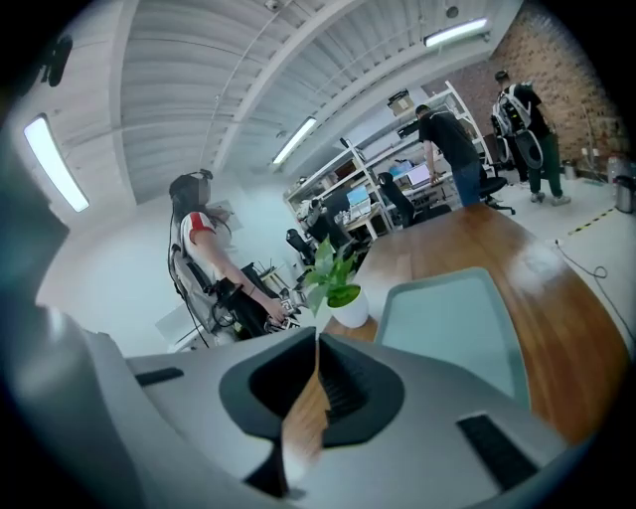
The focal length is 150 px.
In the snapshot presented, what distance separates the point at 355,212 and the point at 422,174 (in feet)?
3.932

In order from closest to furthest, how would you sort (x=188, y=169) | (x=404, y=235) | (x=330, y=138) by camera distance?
(x=404, y=235) → (x=188, y=169) → (x=330, y=138)

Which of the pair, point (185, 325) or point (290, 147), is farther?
point (290, 147)

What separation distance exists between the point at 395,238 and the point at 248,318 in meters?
0.852

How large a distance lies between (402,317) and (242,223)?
285.9 cm

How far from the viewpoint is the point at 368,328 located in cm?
32.7

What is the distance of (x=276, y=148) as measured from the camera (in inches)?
117.89

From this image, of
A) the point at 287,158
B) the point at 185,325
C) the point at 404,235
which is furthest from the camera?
the point at 287,158

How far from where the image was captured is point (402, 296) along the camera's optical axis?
0.349 meters

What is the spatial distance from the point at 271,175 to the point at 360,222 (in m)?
2.847

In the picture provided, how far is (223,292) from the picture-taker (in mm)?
657

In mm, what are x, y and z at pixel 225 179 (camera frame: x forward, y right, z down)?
(2491, -1838, -1457)

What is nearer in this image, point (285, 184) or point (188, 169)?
point (188, 169)

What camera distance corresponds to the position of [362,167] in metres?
2.355

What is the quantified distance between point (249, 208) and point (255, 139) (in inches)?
53.67

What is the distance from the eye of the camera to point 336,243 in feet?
6.457

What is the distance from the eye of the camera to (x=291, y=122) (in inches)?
93.66

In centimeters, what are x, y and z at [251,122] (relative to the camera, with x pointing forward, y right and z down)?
(176.7, -103.3, -202.3)

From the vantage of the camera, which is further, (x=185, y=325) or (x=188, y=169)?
(x=188, y=169)

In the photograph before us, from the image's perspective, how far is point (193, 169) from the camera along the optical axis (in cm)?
199.6

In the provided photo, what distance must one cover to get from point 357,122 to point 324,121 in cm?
72.9

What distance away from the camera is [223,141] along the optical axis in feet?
6.100

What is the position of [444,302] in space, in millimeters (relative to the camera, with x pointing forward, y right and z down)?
(256, 268, 105)
